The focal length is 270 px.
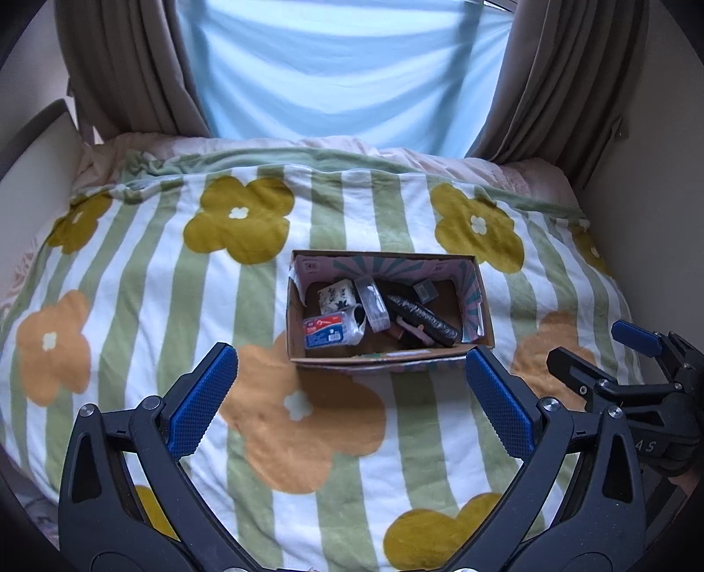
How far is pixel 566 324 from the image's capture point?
50.8cm

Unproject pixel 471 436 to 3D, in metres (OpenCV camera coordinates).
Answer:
(0.220, 0.269, 0.400)

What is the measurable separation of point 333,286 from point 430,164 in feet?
1.559

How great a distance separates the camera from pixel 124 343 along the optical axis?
0.413m

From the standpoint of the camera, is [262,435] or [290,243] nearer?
[262,435]

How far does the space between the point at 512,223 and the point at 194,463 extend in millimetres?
904

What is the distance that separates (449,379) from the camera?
45.5 cm

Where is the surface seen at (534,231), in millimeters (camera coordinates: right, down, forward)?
(515, -158, 616)

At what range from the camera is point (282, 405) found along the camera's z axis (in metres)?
0.413

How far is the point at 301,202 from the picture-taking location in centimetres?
59.6

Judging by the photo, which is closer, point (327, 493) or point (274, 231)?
point (327, 493)

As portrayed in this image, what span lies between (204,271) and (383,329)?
14.65 inches

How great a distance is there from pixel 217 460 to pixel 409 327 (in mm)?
420

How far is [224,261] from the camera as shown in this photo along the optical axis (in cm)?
51.1

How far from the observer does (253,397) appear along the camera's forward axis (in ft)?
1.357

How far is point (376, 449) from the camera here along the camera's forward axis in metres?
0.392

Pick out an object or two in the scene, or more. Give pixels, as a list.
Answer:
- light blue sheer drape [343,71]
- pale pink quilt [519,170]
